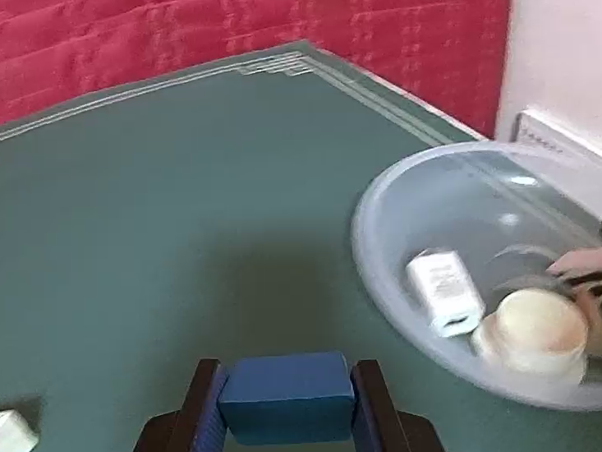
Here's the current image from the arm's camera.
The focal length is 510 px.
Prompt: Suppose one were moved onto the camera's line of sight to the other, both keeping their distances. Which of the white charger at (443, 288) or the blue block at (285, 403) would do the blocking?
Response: the blue block

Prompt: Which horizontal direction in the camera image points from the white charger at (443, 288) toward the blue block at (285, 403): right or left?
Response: left

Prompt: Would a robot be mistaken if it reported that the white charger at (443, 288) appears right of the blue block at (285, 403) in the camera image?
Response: no

